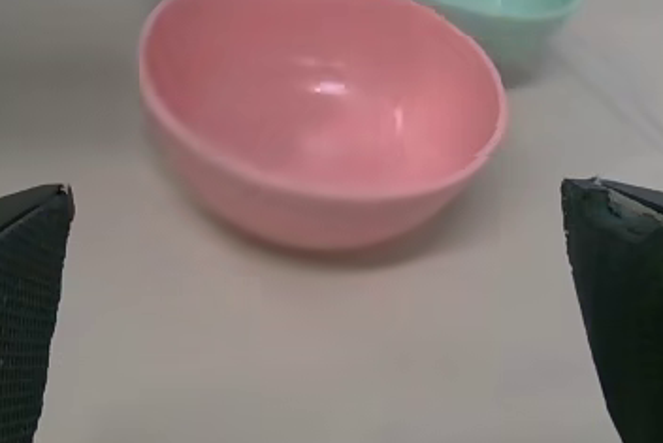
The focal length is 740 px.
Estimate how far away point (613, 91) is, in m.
0.401
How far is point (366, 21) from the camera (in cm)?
32.0
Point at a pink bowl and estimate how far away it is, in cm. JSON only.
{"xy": [317, 108], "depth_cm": 32.3}
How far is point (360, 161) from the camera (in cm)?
30.6
